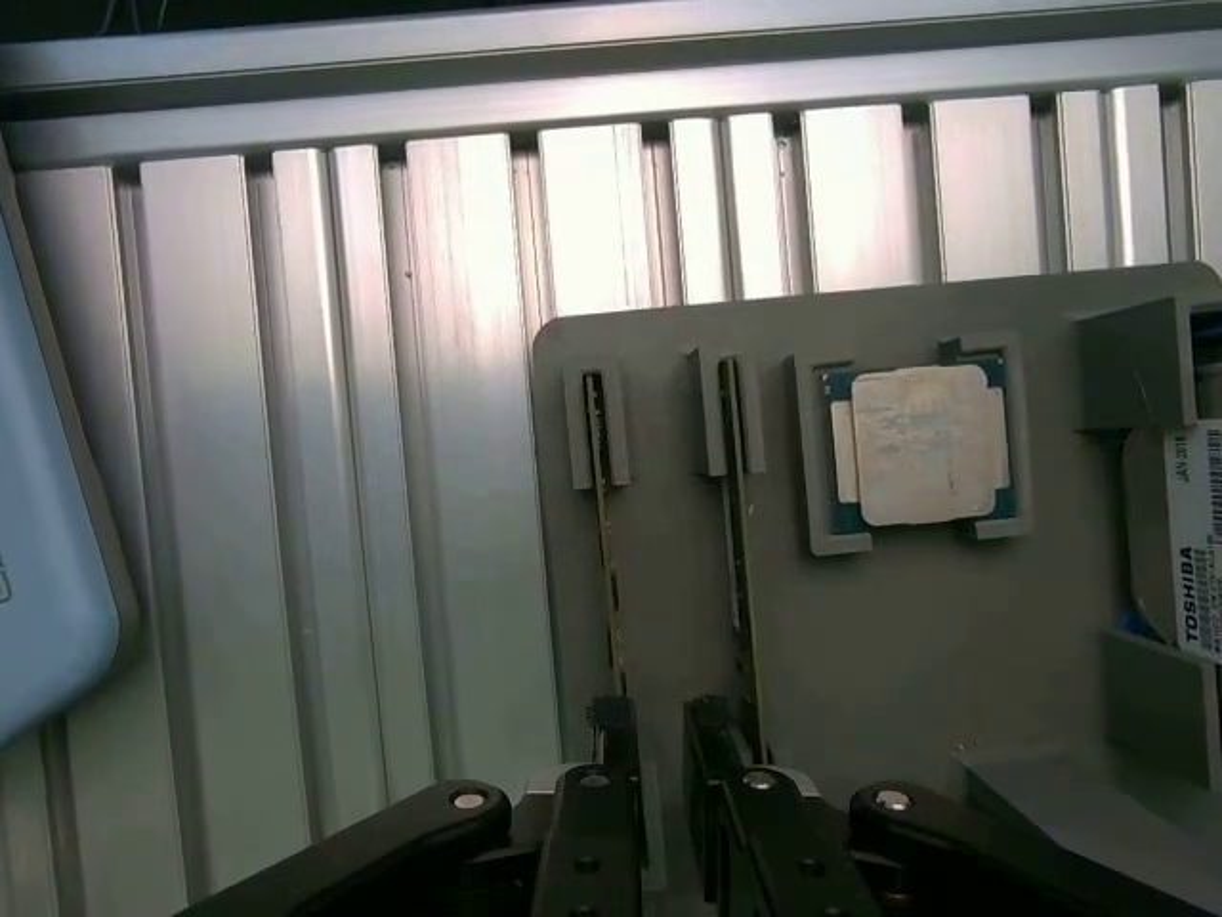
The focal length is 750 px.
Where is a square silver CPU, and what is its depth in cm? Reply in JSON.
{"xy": [921, 446], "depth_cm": 20.8}
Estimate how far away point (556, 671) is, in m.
0.227
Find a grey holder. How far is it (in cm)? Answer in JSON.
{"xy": [917, 648], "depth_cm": 22.3}
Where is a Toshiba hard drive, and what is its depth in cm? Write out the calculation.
Pixel: (1194, 566)
Edge pixels: (1172, 432), (1172, 644)
Size in the image = 644 − 432 = 212 px
True size ≈ 5.8 cm
Depth = focal length × true size / size in the image = 750 × 5.8 / 212 = 20.5 cm
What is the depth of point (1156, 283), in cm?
22.4
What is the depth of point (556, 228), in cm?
22.7
